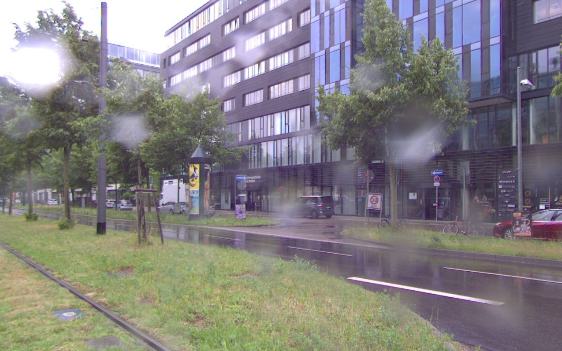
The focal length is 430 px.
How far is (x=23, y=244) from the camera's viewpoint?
1397cm

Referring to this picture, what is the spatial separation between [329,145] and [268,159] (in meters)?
30.2

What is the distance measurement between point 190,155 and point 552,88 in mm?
22927

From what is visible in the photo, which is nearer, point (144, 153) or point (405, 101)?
point (405, 101)

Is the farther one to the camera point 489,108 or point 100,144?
point 489,108

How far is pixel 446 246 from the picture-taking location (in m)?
14.0

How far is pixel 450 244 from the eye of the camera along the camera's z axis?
45.7 ft

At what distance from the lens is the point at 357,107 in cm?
1916

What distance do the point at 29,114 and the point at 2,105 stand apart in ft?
30.5

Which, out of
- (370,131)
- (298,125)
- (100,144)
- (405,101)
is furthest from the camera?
(298,125)

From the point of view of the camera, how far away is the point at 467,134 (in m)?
31.8

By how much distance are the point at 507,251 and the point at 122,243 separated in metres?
11.5

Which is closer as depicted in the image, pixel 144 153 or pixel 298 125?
pixel 144 153

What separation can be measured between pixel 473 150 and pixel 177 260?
26686mm

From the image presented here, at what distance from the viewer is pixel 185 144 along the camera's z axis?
33980 millimetres

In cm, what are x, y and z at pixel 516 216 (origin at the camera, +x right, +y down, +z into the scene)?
(893, 148, 1627)

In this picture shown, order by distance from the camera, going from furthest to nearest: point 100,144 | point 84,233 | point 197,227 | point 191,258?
point 197,227 > point 84,233 > point 100,144 > point 191,258

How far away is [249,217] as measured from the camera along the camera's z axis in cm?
3016

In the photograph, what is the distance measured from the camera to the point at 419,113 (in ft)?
59.5

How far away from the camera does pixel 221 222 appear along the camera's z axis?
87.2ft

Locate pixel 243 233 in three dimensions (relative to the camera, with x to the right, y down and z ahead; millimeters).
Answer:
(-2404, 3600, 27861)

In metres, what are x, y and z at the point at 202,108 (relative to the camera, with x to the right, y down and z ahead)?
(-6.77, -5.58, 38.10)

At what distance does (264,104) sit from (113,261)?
41.5 m
